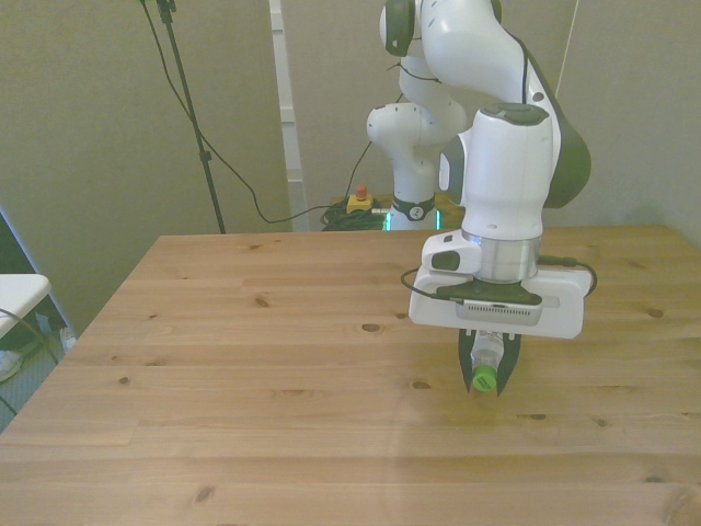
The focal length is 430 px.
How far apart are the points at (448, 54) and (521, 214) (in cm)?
29.8
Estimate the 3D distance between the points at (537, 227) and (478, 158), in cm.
9.5
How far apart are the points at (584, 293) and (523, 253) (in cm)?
8.9
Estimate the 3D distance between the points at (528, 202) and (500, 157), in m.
0.054
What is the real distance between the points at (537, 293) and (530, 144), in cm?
16.9
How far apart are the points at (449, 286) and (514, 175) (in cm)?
14.9
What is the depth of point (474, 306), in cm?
50.5
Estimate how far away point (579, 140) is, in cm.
50.3
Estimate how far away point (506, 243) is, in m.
0.444
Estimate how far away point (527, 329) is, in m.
0.499
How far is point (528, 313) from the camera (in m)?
0.492
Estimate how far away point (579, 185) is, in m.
0.509
